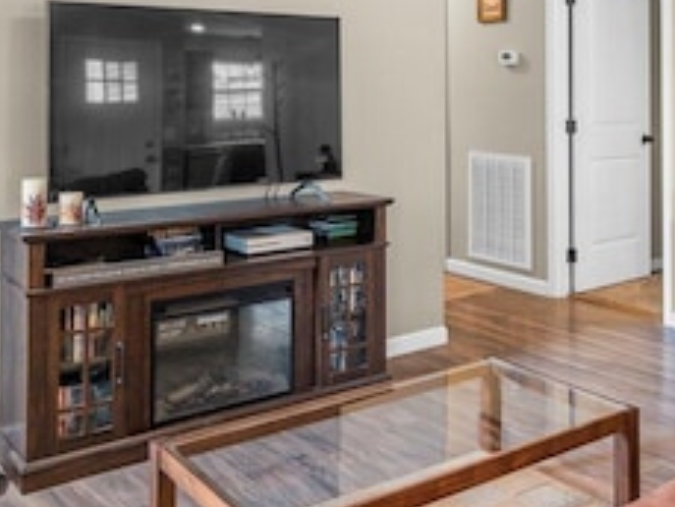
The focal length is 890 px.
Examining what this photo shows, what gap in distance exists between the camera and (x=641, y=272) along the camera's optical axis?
569cm

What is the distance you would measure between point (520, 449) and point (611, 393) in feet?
5.38

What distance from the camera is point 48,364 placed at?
310 centimetres

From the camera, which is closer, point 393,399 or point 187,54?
point 393,399

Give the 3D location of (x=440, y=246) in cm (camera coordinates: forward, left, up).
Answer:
(446, -53, 5)

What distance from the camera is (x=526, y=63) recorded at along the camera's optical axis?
5216mm

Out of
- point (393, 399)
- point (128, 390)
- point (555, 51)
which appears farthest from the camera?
point (555, 51)

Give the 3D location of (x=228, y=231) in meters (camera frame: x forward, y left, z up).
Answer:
(3.49, 0.41, 0.10)

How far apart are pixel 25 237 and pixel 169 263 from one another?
19.3 inches

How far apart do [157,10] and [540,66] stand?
8.46 ft

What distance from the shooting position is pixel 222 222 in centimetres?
341

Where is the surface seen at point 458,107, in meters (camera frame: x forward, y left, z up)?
(5.80, -0.82, 0.98)

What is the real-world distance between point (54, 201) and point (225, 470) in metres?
1.37

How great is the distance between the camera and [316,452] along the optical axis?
283cm

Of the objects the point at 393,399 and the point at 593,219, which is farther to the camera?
the point at 593,219

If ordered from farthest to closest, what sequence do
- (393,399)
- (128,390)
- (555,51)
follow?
(555,51) > (128,390) > (393,399)

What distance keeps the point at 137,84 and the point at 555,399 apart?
6.26ft

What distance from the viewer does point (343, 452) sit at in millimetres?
2681

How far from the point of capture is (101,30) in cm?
327

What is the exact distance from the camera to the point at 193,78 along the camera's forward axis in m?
3.49

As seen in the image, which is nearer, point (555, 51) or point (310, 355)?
point (310, 355)

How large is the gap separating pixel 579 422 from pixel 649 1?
3.93 m

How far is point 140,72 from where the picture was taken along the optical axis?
3.38 metres
